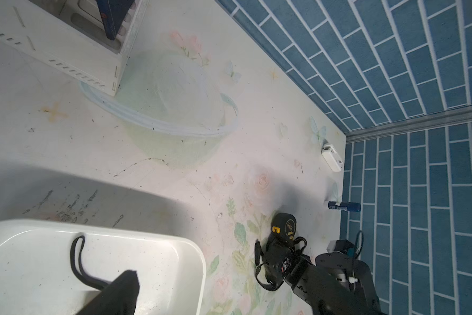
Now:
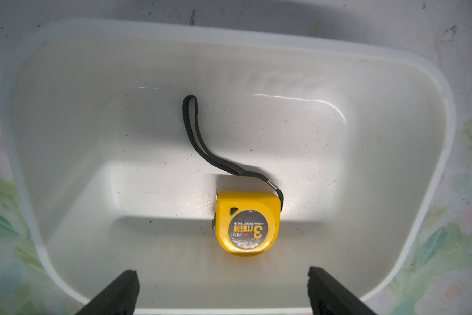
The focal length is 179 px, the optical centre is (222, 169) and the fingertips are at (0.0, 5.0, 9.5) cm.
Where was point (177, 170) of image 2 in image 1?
[50, 290]
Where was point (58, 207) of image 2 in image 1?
out of view
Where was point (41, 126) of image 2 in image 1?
out of view
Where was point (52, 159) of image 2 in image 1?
out of view
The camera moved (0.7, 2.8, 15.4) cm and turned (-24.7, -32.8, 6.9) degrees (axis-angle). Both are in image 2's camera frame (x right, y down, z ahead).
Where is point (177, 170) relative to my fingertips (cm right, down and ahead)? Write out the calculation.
Same point in image 1: (50, 290)
Lens distortion: small, but non-square pixels can throw off triangulation
Depth ≈ 16.4 cm
Right of the camera = (x - centre x) · depth / focal length = (177 - 222) · 16.4 / 179 = -4.1 cm
Down from the camera = (y - centre y) · depth / focal length = (170 - 169) · 16.4 / 179 = 0.1 cm
From the fingertips = (right, down, depth) - fingertips = (-4.1, 0.1, 16.4) - (0.0, 5.0, 9.5) = (-4.1, -4.9, 6.9) cm
Between the fingers? no
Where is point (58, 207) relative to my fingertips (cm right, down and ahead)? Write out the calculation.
Same point in image 1: out of view, so can't triangulate
Depth ≈ 11.5 cm
Right of the camera ≈ -10.5 cm
Down from the camera ≈ 2.2 cm
From the fingertips = (right, down, depth) - fingertips = (-10.5, 2.2, 11.5) - (0.0, 5.0, 9.5) = (-10.5, -2.8, 2.0) cm
Between the fingers? no
